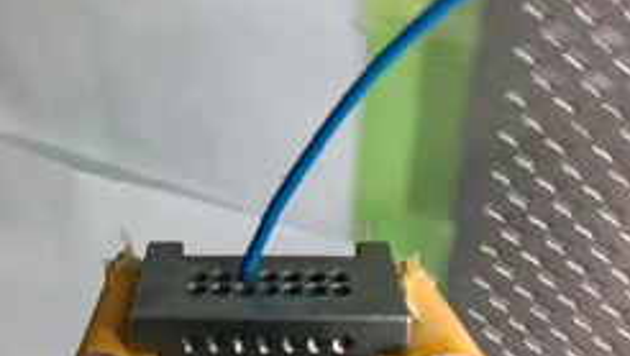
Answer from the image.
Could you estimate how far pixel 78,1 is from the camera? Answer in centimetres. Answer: 42.0 cm.
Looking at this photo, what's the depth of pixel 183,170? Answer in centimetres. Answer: 44.0 cm.
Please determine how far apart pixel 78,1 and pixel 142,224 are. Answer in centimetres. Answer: 13.7 cm.
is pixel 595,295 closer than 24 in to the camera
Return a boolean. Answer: True
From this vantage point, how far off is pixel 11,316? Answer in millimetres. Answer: 563 mm.
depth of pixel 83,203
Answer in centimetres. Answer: 47.6 cm.
